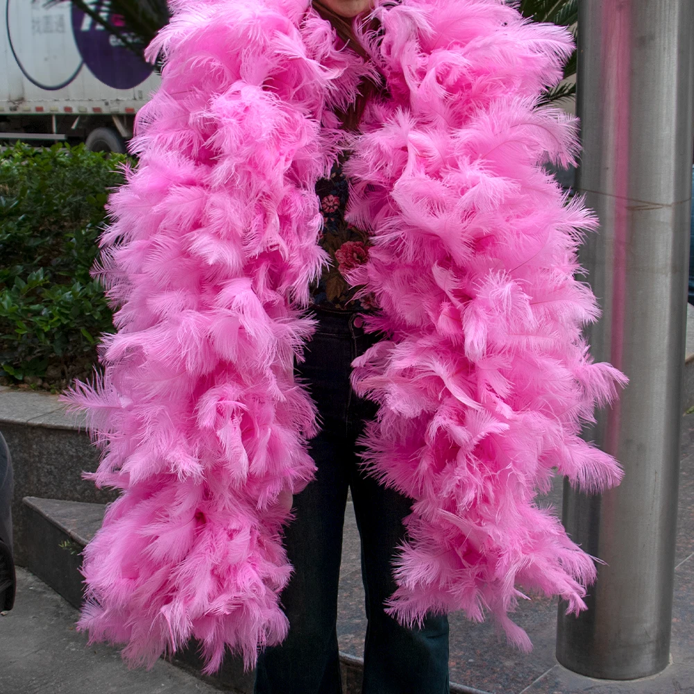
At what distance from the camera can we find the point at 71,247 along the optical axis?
442 cm

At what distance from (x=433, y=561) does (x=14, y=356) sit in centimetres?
305

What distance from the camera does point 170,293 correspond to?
1608mm

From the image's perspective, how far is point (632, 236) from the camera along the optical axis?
6.86ft

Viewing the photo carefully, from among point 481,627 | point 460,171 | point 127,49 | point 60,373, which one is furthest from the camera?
point 127,49

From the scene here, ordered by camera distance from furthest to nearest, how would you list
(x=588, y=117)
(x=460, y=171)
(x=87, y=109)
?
(x=87, y=109) → (x=588, y=117) → (x=460, y=171)

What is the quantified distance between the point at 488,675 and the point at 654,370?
93cm

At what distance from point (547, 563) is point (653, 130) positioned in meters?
1.05

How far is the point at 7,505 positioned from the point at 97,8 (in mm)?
6246

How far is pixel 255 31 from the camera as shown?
159 cm

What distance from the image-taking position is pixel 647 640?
2.30m

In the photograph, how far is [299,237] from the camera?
1620mm

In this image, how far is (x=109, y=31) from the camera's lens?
9711 mm

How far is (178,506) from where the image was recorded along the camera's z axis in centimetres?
164

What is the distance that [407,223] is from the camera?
62.8 inches

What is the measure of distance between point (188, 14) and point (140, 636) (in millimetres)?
1220

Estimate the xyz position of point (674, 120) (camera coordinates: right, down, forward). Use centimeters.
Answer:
(78, -54, 204)

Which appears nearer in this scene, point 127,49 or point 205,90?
point 205,90

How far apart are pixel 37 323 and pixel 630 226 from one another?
2837 mm

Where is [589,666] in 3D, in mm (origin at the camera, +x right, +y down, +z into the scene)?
(656, 865, 2312)

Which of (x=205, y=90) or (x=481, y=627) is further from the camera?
(x=481, y=627)

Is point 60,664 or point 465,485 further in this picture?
point 60,664

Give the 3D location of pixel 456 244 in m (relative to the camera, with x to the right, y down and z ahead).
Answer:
(0.20, -0.19, 1.57)
